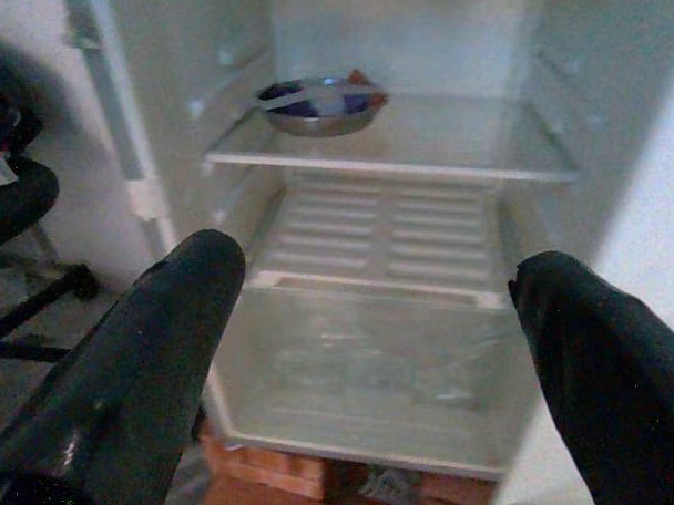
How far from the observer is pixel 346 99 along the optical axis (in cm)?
51.4

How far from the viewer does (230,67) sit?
0.514 meters

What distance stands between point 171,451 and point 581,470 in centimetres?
6.8

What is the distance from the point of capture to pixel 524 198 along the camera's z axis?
0.528 metres

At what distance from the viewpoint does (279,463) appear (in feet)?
2.270

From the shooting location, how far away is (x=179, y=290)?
0.075 m

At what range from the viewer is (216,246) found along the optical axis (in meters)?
0.095

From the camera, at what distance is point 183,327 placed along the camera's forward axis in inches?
2.85

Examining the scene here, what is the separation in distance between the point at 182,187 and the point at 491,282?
34.6cm

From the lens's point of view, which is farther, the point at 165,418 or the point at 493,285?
the point at 493,285

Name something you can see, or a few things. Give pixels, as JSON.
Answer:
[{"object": "clear drawer", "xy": [361, 358]}]

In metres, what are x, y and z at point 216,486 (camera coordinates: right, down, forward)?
(-0.202, 0.394, 0.747)

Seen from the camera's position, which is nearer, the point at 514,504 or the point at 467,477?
the point at 514,504

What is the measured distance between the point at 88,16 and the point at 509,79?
1.594 feet

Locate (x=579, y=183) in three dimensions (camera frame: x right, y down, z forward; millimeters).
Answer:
(203, -58, 370)

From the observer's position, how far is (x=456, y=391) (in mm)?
629

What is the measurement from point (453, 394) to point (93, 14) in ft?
1.952

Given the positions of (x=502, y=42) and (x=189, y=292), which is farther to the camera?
(x=502, y=42)
